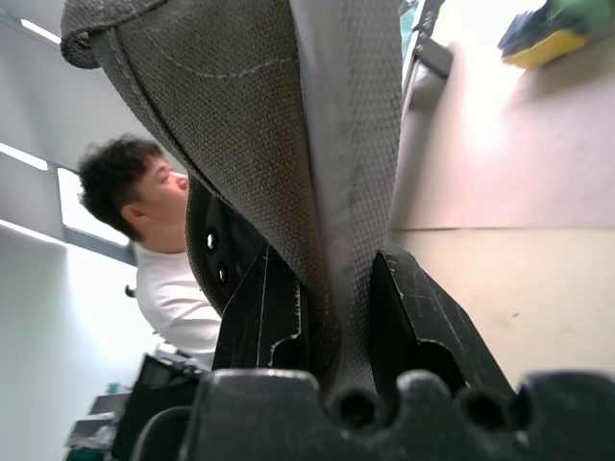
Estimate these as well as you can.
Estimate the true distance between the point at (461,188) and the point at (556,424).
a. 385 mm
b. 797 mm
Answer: a.
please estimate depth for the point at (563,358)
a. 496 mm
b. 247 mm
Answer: b.
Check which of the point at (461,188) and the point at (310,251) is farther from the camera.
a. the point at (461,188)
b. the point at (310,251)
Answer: a.
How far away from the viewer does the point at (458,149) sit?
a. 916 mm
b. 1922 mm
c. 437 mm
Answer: c.
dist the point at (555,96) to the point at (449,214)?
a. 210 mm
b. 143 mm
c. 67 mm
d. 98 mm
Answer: b.
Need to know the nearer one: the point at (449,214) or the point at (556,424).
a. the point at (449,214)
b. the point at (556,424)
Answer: b.
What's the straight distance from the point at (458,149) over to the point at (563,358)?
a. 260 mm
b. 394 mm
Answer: a.
